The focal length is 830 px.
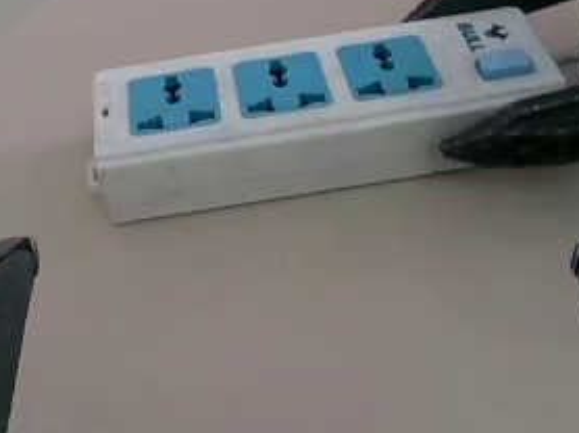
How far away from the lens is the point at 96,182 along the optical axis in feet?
1.058

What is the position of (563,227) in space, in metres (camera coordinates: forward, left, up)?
(0.293, -0.094, -0.004)

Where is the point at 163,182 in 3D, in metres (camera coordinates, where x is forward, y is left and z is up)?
(0.296, 0.046, 0.013)

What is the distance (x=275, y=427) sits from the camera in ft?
0.814

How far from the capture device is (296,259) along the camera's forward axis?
291mm

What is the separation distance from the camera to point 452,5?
339mm

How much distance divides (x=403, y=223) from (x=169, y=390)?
0.102 metres

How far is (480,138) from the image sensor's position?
28.9cm

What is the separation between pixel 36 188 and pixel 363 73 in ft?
0.445

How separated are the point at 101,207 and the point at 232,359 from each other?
0.286ft

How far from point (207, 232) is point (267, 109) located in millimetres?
50

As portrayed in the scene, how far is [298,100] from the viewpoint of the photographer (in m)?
0.302

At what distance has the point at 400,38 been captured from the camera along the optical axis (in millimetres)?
322

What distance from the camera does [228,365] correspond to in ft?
0.866

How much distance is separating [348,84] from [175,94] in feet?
0.215

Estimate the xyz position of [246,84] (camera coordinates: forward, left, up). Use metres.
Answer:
(0.310, 0.016, 0.050)

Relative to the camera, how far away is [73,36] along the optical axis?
39.3 cm

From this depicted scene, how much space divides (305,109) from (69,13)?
170 millimetres
